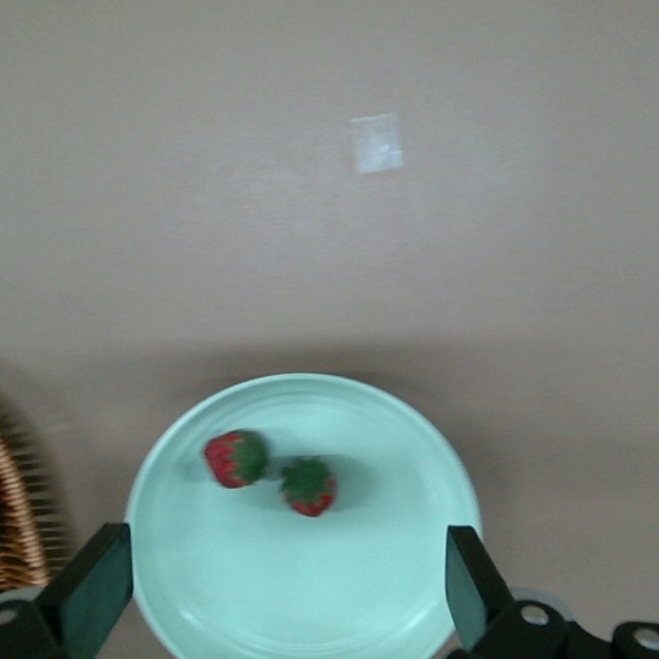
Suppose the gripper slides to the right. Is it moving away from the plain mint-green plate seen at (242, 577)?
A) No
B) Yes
B) Yes
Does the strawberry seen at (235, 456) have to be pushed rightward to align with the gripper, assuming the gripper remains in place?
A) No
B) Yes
B) Yes
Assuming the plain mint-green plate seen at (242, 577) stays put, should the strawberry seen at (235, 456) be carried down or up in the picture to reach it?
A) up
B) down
B) down
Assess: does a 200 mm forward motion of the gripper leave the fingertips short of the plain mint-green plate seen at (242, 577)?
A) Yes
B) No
B) No
